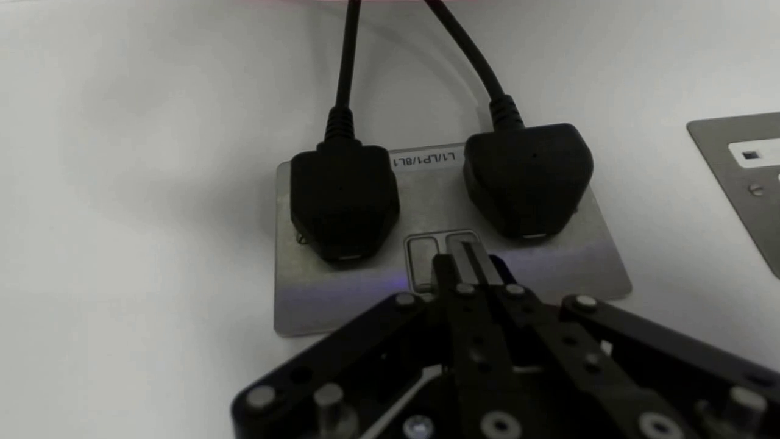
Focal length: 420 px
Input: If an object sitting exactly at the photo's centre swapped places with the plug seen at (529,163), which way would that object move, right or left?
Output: right
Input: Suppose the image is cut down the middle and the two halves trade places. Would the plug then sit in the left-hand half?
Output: yes
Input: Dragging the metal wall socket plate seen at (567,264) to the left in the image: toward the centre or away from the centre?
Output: toward the centre
